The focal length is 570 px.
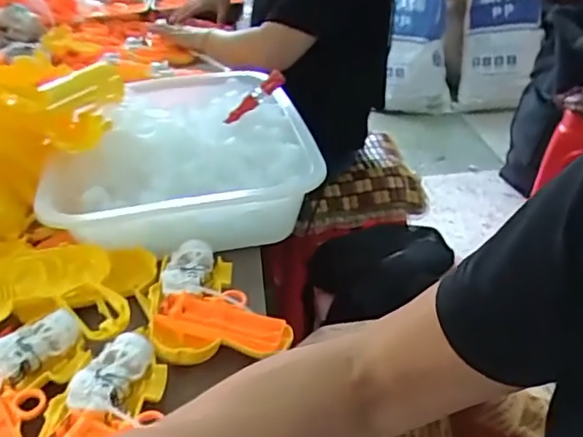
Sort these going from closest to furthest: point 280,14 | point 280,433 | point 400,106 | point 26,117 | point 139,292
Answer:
point 280,433 → point 139,292 → point 26,117 → point 280,14 → point 400,106

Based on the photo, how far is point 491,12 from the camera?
2.39 m

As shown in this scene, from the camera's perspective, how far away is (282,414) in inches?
12.68

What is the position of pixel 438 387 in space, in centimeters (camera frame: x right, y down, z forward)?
(8.5, 9.7, 32.9)

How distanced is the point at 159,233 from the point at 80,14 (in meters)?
0.99

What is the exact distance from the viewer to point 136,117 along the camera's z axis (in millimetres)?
653

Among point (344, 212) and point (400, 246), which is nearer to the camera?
point (400, 246)

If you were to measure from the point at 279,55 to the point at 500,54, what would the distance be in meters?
1.64

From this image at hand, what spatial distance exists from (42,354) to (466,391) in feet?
1.11

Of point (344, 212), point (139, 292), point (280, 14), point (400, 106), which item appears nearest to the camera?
point (139, 292)

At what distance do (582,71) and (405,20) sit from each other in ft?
2.80

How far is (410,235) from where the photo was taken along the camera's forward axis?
1.04 m

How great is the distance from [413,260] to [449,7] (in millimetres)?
1807

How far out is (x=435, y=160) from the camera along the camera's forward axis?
2.11 metres

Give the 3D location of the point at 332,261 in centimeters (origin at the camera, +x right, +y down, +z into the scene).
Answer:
(7.1, 7.4, 97.4)

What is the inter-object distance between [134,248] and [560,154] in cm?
127.9

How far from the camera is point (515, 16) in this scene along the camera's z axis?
238.7 cm

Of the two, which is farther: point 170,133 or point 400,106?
point 400,106

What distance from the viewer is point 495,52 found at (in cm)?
242.5

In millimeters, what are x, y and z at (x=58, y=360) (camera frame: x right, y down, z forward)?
(-194, 118, 476)

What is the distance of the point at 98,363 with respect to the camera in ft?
1.49

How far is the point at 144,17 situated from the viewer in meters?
1.32

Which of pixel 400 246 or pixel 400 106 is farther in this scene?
pixel 400 106
